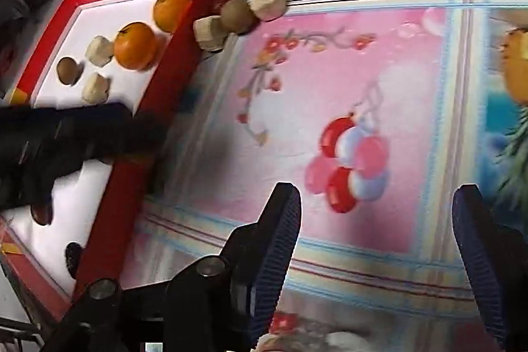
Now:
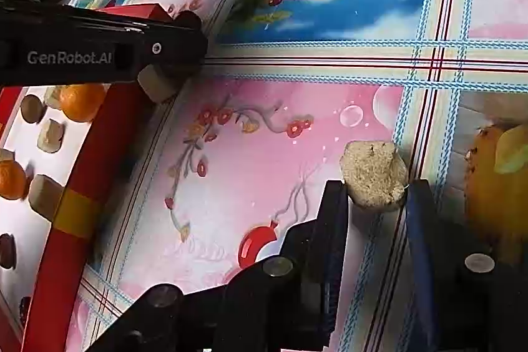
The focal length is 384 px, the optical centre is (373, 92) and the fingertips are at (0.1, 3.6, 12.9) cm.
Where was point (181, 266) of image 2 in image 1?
[262, 167]
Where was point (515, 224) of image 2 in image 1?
out of view
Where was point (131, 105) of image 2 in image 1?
[193, 45]
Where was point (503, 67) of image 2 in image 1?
out of view
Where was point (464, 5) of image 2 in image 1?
out of view
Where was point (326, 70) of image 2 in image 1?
[380, 2]
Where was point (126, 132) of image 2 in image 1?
[188, 68]
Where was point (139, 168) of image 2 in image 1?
[204, 97]
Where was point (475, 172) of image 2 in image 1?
[508, 59]
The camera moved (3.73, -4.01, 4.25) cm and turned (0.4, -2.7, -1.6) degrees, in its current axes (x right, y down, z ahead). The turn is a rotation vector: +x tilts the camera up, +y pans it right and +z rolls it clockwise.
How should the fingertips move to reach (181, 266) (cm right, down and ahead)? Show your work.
Same point in image 1: (262, 167)
Lens distortion: too large to triangulate
Depth ~ 14.3 cm
Right of the camera ~ -8.5 cm
Down from the camera ~ 7.8 cm
From the fingertips = (right, down, depth) - fingertips = (-8.5, 7.8, 14.3) - (0.1, 3.6, 12.9) = (-8.6, 4.2, 1.4) cm
Would the fingertips close on that exact spot? no
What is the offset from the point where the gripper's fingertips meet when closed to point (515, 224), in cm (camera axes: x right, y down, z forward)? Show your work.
Same point in image 1: out of view, so can't triangulate
Depth ~ 11.4 cm
Right of the camera ~ 4.7 cm
Down from the camera ~ 4.3 cm
From the fingertips = (right, down, depth) - fingertips = (4.7, 4.3, 11.4) - (0.1, 3.6, 12.9) = (4.6, 0.7, -1.5) cm
Would the fingertips close on that exact spot? maybe
